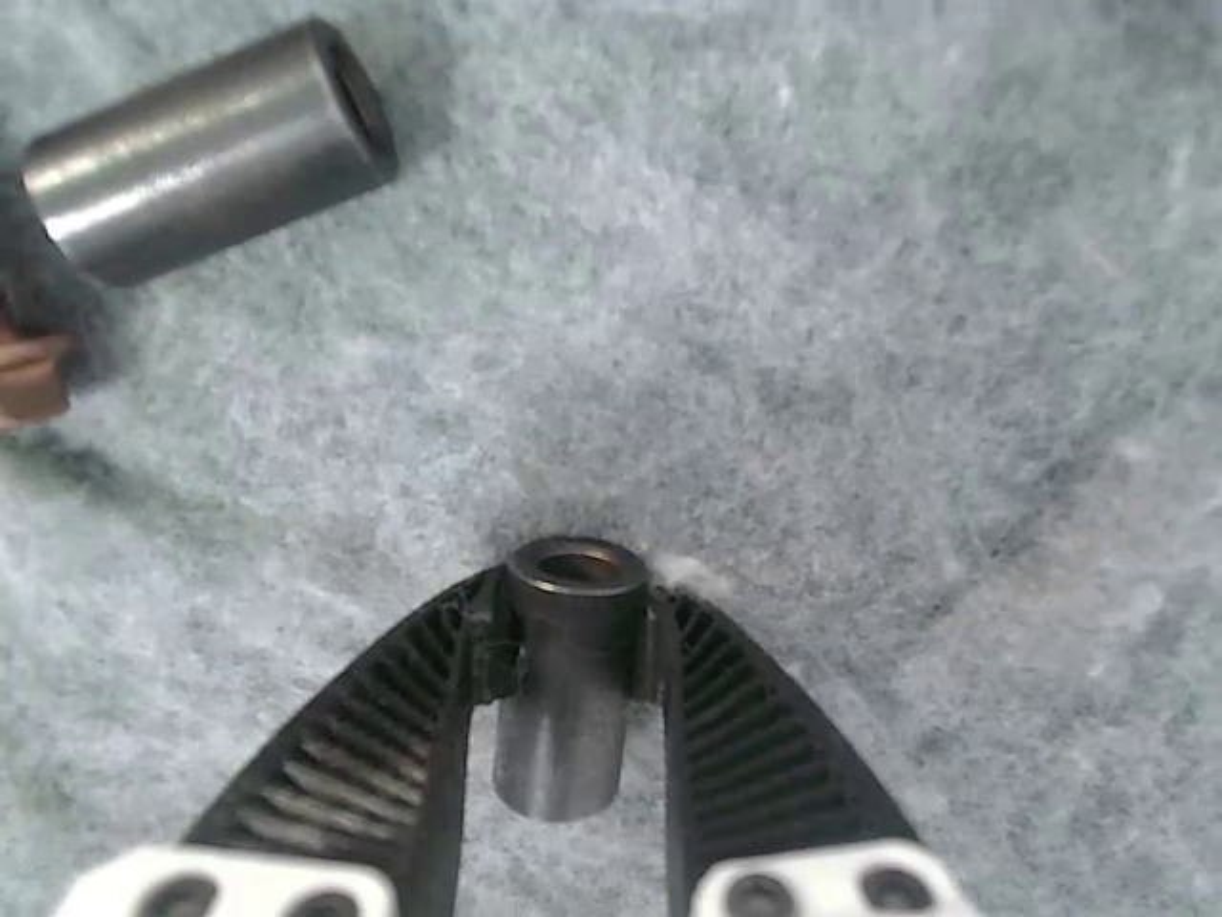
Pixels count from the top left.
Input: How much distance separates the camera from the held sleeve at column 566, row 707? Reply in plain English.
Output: I'd say 0.112m.
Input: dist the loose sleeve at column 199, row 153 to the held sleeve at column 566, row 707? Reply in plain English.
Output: The distance is about 0.077m.
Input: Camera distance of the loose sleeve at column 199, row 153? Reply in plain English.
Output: It's 0.090m away.
